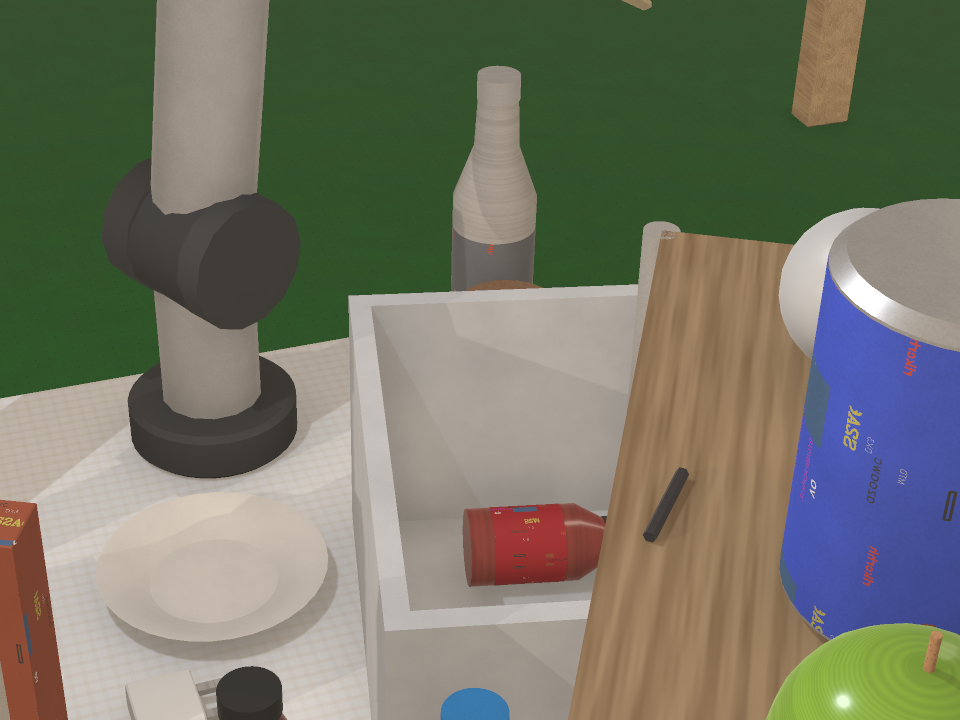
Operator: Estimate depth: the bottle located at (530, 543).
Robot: 105.2 centimeters.
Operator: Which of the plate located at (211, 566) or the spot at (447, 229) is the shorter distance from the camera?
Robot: The plate located at (211, 566).
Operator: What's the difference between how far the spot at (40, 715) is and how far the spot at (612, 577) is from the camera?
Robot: 39.6 centimeters.
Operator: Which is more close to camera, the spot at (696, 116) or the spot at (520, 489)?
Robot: The spot at (520, 489).
